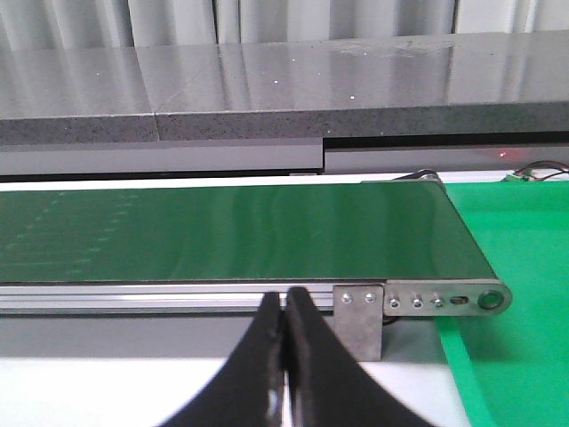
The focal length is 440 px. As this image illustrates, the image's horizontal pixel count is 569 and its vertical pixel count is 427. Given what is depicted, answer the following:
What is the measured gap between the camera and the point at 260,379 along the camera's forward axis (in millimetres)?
74

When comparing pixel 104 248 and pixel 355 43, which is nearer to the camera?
pixel 104 248

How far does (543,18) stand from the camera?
103.0 cm

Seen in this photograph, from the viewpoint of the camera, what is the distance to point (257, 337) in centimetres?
8.8

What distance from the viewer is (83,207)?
412 mm

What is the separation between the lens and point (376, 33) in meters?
1.051

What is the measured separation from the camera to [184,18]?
1.075 meters

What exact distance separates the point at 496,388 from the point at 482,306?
56 millimetres

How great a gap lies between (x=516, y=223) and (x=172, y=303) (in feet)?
1.212

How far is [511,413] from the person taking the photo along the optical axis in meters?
0.280

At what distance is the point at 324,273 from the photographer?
306mm

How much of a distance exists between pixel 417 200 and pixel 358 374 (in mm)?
337

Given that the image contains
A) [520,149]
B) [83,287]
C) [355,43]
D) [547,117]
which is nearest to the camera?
[83,287]

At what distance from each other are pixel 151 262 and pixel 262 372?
10.62 inches

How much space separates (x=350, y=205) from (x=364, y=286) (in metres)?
0.110

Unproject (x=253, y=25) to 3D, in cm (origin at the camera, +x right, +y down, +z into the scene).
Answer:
(-6.6, -41.9, 103.8)

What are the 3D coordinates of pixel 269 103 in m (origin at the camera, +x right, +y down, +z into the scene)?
(-0.016, -0.134, 0.591)

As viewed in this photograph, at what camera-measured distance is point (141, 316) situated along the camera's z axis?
344 mm

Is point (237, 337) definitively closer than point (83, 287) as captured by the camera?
No

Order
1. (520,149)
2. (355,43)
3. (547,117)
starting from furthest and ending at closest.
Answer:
(355,43) → (520,149) → (547,117)

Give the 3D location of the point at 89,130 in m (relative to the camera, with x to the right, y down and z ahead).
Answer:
(-0.255, -0.097, 0.585)

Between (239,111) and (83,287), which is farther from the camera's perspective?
(239,111)

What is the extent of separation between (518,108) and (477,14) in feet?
2.019
